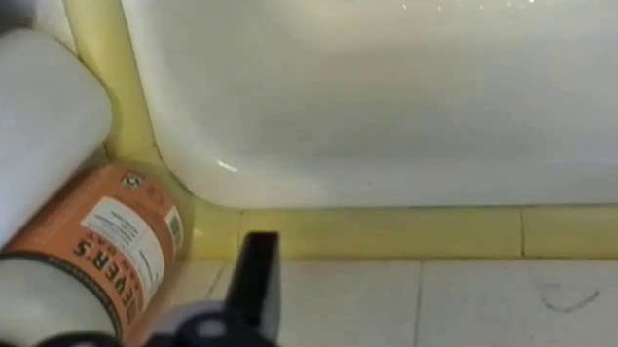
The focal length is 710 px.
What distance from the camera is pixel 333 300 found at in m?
0.350

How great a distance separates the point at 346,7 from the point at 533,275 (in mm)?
236

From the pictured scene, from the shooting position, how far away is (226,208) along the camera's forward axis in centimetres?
40.3

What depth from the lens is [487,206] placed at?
374 millimetres

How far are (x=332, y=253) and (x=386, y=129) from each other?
8.0cm

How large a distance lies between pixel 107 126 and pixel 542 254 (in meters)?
0.229

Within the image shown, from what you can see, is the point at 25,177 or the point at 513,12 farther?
the point at 513,12

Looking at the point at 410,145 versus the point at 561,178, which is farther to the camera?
the point at 410,145

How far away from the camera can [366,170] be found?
1.268ft

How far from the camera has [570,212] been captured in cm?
36.3

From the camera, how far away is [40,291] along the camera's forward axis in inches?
11.14

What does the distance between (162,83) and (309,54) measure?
0.134 meters

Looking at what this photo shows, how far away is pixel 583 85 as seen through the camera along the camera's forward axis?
1.362 ft

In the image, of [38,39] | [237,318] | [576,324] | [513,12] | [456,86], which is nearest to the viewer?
[237,318]

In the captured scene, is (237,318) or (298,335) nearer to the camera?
(237,318)

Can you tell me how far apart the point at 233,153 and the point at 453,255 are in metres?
0.133

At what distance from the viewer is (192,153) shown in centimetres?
39.6

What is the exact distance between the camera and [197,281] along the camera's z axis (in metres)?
0.381

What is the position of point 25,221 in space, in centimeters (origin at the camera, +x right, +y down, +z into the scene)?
(-11.6, 2.0, 29.6)

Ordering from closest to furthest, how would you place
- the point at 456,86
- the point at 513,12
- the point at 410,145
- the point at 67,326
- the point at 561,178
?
the point at 67,326, the point at 561,178, the point at 410,145, the point at 456,86, the point at 513,12

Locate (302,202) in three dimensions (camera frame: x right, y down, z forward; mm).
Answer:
(-4, 16, 395)

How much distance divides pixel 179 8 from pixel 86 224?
0.135 metres

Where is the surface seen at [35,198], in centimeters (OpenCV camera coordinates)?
(-11.3, 1.1, 30.0)
